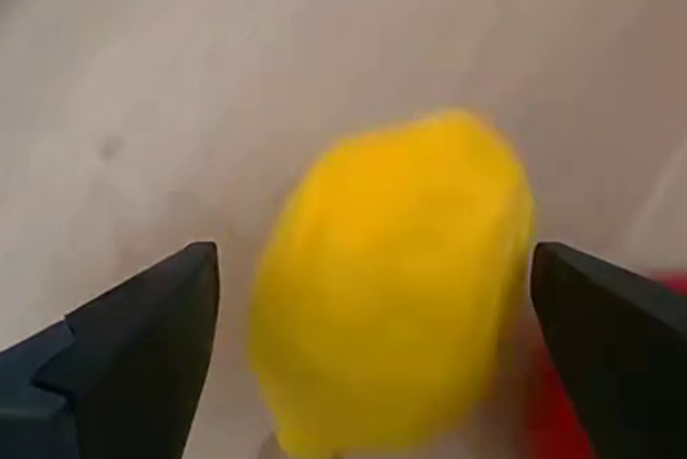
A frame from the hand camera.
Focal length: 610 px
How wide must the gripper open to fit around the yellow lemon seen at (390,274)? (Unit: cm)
Probably around 4.2 centimetres.

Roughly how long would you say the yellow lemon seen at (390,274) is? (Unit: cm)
My estimate is 6.4 centimetres.

